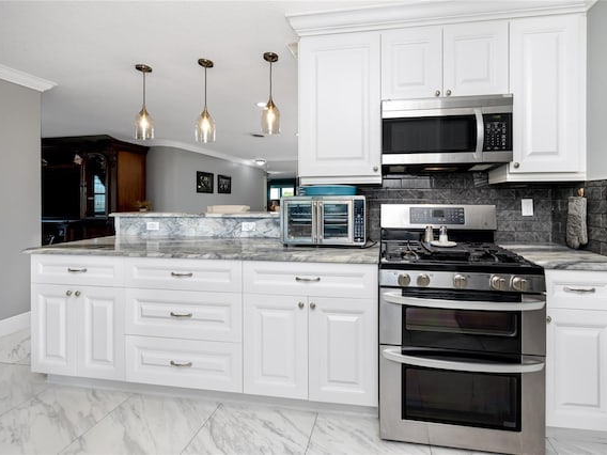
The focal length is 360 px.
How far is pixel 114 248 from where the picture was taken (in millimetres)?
2297

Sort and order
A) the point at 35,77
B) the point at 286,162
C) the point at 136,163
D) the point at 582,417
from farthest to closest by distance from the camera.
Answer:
the point at 286,162, the point at 136,163, the point at 35,77, the point at 582,417

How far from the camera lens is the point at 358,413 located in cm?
192

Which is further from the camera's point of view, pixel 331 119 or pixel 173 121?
pixel 173 121

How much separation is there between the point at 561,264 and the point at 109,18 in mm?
2960

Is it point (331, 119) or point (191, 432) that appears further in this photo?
point (331, 119)

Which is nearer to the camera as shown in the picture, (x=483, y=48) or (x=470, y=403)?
(x=470, y=403)

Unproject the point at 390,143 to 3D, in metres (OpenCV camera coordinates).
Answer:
(0.52, -0.50, 2.10)

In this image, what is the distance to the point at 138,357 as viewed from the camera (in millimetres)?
2131

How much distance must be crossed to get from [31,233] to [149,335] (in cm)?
241

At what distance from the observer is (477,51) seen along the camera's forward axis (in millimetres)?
2011

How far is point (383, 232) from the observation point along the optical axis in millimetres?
2422

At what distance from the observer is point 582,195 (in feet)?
6.41

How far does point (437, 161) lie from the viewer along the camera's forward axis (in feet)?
6.66

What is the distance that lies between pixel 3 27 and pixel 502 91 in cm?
324

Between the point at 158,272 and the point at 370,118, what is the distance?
155 centimetres

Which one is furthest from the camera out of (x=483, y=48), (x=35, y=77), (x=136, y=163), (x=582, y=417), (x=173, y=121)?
(x=136, y=163)

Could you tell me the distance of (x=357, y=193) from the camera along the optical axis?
2509 millimetres

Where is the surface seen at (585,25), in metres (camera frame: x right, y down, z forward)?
(1.56, -1.12, 1.91)

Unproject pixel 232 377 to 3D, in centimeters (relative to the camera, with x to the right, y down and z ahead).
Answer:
(-39, 84, 201)

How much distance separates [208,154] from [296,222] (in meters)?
6.13

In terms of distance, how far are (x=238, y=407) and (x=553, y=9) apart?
111 inches

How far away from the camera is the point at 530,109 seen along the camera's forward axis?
1.96 metres
